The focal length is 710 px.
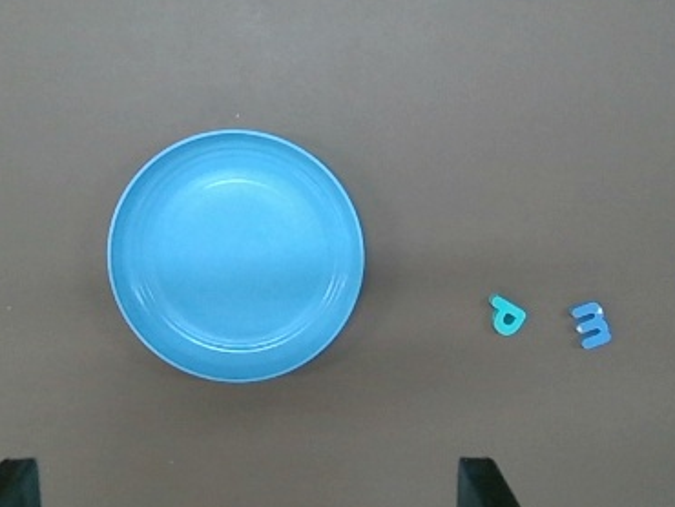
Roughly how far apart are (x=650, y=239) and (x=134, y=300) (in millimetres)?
415

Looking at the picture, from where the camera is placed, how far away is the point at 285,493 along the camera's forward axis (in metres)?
0.603

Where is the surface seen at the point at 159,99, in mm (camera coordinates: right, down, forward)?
(-140, -121, 541)

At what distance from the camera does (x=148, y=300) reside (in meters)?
0.557

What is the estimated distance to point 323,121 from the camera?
1.810ft

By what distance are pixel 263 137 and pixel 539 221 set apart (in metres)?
0.230

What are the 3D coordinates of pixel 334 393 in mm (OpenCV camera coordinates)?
(-3, 114, 590)

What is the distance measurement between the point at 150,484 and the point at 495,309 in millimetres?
320

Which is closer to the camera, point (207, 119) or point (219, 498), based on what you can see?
point (207, 119)

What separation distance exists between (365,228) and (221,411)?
0.192 m

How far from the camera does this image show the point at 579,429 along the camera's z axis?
0.607 m

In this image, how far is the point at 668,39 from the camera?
0.555 meters

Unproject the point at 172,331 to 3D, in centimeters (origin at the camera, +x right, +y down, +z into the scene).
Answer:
(-13.2, 6.1, 56.2)

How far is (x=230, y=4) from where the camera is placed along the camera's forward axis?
532mm

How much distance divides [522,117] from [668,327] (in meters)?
0.211

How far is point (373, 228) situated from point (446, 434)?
18.3cm

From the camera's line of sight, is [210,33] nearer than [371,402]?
Yes

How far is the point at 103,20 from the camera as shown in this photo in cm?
52.8

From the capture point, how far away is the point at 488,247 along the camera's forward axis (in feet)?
1.891

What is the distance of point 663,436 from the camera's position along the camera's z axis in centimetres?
61.2

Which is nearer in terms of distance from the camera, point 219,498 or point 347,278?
point 347,278
